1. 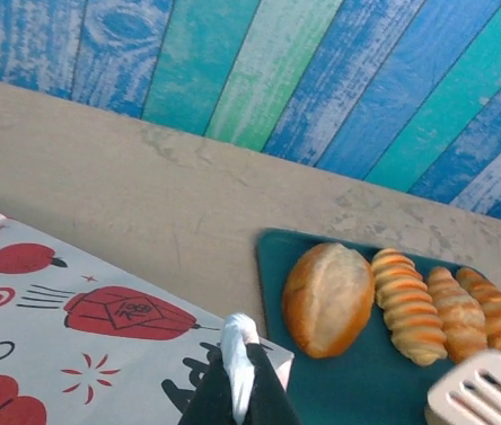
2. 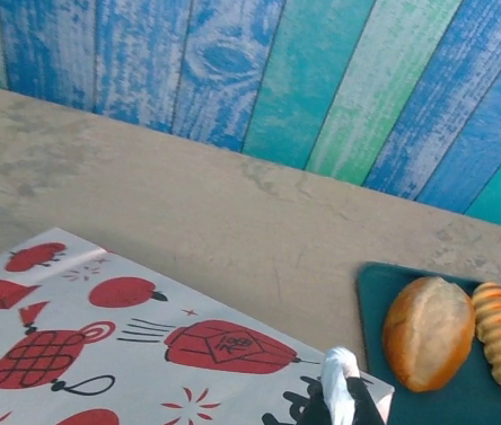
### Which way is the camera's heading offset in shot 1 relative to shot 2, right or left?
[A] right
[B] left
[A]

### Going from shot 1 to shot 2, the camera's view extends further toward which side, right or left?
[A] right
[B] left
[B]

